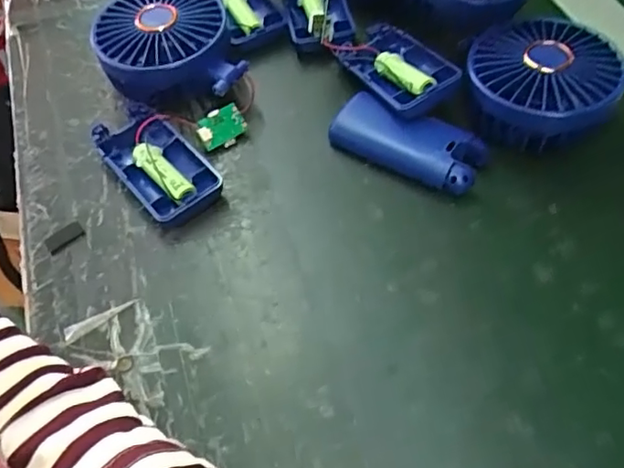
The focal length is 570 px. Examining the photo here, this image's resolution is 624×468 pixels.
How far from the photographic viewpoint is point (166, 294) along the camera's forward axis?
315mm

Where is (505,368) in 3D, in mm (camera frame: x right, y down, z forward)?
(94, 66, 279)

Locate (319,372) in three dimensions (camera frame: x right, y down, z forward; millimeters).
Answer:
(4, 69, 285)

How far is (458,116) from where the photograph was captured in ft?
1.152

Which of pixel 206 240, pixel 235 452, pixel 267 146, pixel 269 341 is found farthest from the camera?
pixel 267 146

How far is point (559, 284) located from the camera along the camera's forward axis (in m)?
0.303

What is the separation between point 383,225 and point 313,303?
0.208 ft

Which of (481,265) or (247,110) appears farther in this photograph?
(247,110)

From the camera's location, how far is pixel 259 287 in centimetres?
31.5

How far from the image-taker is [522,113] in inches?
12.54

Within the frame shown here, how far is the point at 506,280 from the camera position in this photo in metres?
0.305

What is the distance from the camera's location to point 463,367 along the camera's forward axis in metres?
0.281

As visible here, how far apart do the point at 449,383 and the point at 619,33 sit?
1.101ft

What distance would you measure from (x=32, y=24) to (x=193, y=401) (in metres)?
0.328

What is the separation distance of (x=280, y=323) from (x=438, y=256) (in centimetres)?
9.3

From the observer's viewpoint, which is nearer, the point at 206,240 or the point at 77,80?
the point at 206,240

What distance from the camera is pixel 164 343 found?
301 mm

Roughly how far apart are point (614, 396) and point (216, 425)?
0.190 meters

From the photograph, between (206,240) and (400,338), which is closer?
(400,338)

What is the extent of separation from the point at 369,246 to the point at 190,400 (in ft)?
0.412

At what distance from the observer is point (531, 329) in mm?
290

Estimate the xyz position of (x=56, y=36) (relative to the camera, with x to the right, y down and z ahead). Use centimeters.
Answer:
(-19.2, -14.8, 43.1)

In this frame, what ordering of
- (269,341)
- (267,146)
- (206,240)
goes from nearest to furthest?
(269,341) → (206,240) → (267,146)
